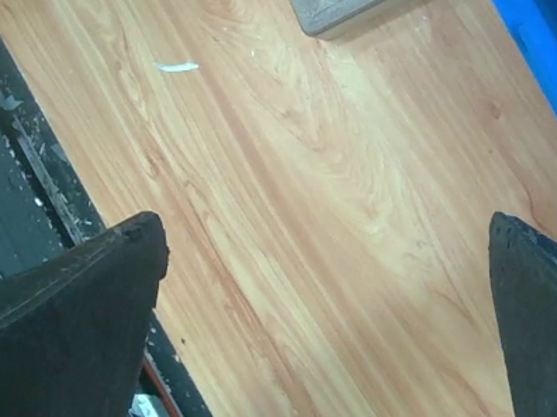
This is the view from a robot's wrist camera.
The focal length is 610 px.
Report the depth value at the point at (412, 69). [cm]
roughly 32.4 centimetres
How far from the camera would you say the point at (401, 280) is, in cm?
roughly 34.6 centimetres
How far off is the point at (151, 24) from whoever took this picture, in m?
roughly 0.394 metres
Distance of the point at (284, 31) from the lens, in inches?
roughly 13.9 inches
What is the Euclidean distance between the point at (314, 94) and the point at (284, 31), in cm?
roughly 4.2 centimetres
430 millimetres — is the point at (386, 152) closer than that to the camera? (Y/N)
Y
